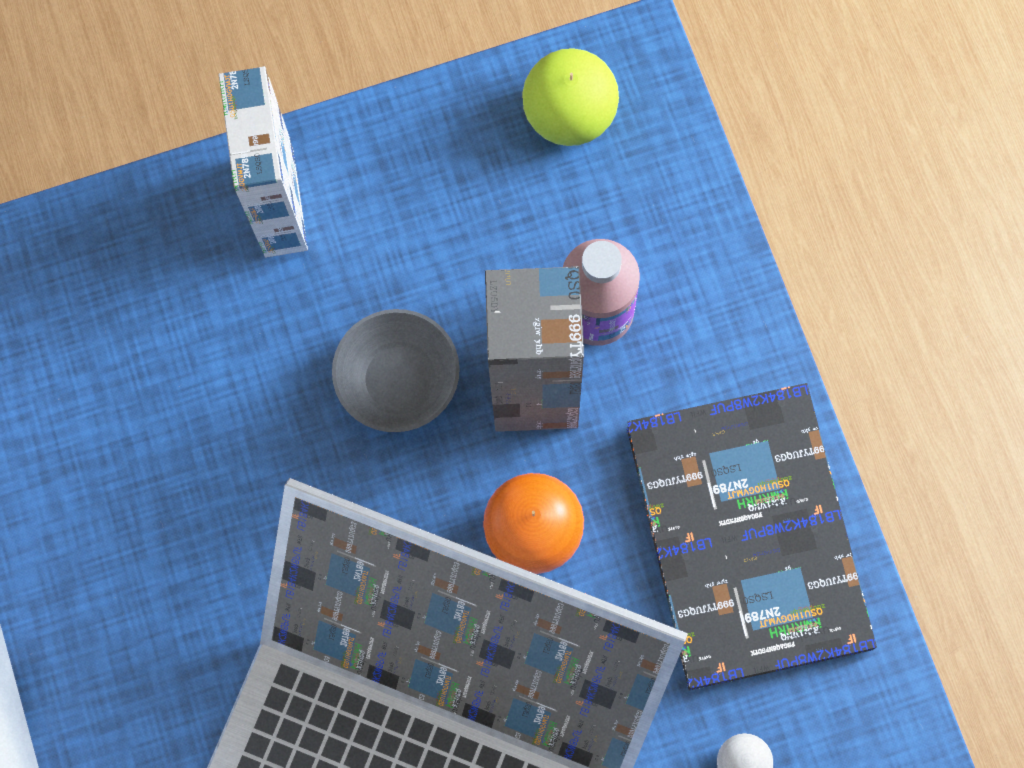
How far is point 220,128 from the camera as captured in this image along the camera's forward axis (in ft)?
7.489

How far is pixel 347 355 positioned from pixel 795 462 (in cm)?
37.2

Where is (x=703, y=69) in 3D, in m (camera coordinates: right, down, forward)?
(0.233, -0.382, 2.292)

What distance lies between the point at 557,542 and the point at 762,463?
0.605 feet

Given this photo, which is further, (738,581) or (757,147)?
(757,147)

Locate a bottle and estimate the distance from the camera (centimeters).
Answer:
[605, 289], 145.2 centimeters

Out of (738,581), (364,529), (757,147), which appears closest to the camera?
(364,529)

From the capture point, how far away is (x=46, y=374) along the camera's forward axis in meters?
1.558

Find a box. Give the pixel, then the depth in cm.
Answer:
[534, 347], 133.0 cm

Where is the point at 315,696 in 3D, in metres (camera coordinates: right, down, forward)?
(-0.154, 0.245, 1.475)

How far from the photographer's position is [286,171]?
58.51 inches

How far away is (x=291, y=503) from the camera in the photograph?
1.369m

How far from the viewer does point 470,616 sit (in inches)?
54.44

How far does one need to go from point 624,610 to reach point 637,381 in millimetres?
270

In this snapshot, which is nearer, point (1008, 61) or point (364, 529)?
point (364, 529)

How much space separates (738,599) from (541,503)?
0.577ft

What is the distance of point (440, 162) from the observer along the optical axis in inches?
62.99

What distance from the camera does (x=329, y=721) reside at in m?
1.469

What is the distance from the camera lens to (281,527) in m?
1.389
